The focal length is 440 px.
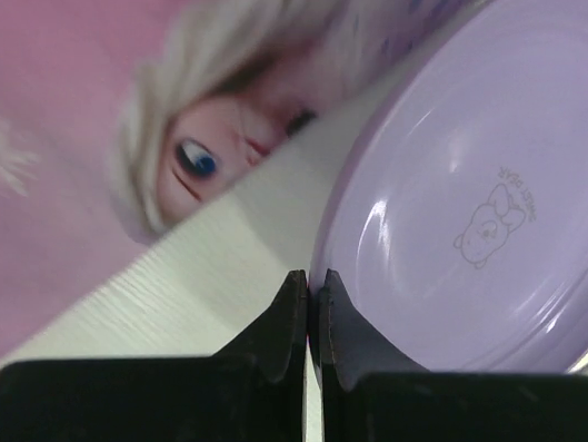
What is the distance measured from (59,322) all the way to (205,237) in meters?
0.084

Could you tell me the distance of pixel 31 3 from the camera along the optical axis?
0.540 ft

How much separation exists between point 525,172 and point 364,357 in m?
0.135

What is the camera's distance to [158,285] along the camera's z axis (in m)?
0.225

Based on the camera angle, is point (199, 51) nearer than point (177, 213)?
Yes

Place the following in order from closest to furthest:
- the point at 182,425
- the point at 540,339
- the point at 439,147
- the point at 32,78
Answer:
the point at 182,425 < the point at 439,147 < the point at 32,78 < the point at 540,339

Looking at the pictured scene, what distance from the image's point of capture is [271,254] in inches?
9.15

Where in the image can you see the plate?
(495, 180)

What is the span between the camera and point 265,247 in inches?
9.06

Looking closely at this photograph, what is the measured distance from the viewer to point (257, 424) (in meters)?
0.044

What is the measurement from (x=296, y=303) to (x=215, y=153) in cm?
11.0

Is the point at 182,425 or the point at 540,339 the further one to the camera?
the point at 540,339

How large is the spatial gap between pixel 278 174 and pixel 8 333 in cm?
15.1

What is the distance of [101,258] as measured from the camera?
20.9 centimetres

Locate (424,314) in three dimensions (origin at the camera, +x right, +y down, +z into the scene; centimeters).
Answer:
(5.6, 4.0, 18.3)

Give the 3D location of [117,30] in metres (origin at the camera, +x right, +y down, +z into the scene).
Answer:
(-0.070, -0.075, 0.174)

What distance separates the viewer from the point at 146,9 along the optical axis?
173mm

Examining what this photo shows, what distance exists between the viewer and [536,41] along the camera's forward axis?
0.144 m
